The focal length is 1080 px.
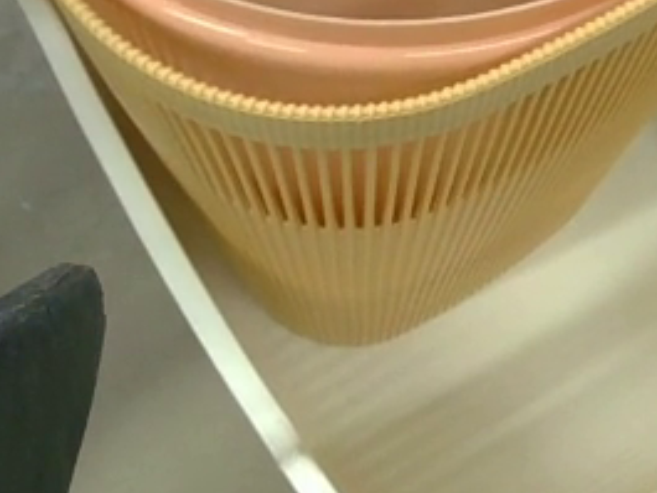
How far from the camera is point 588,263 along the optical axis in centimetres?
54.1

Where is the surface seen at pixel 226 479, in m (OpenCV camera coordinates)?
(-0.046, 0.108, 0.515)

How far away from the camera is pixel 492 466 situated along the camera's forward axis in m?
0.51

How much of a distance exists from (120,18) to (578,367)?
0.34m

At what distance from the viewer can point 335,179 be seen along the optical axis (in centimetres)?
29.1

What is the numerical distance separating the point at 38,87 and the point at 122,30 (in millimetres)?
338

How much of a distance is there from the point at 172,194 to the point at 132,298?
0.15 metres

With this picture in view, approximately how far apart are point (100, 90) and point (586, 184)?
195mm

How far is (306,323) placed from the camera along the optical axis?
19.37 inches

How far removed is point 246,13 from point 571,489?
33.9cm

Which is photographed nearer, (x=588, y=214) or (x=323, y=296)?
(x=323, y=296)

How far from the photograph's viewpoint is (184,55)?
10.36 inches

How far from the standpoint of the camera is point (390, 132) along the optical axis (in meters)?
0.25

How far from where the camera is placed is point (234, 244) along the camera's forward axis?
0.40 metres

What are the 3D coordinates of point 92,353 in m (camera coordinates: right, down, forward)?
(-0.032, 0.014, 0.153)

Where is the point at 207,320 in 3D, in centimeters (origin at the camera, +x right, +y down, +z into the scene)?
(-4.1, 2.5, 37.5)

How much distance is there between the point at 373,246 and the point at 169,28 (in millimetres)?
121

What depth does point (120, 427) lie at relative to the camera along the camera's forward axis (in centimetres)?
52.4

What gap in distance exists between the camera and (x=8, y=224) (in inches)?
22.04
